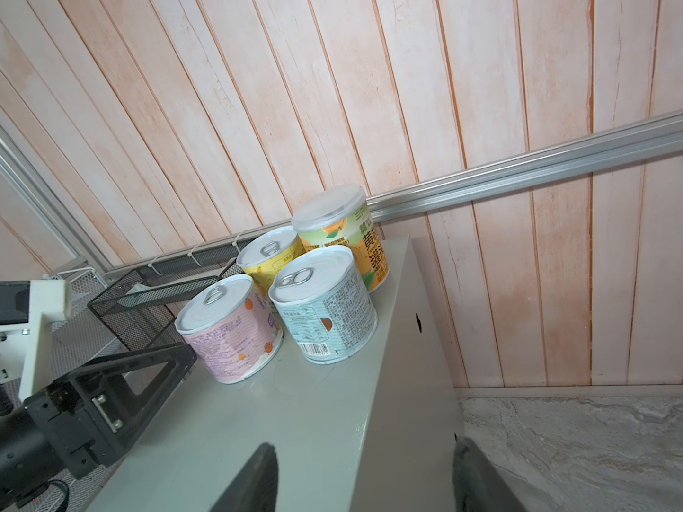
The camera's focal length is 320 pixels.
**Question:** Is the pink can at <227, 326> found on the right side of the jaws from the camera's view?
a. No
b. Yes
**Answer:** a. No

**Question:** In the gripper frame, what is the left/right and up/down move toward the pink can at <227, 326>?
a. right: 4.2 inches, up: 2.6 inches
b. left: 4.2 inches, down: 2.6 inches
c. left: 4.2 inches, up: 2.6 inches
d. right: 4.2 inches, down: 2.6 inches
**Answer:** b. left: 4.2 inches, down: 2.6 inches

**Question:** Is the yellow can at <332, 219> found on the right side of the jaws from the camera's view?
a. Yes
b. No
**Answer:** b. No

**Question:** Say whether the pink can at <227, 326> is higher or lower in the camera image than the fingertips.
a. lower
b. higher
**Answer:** b. higher

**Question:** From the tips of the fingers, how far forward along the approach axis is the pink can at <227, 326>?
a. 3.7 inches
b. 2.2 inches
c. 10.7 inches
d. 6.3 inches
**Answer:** d. 6.3 inches

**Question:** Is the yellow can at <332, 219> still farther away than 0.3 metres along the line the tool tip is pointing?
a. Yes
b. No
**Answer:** b. No

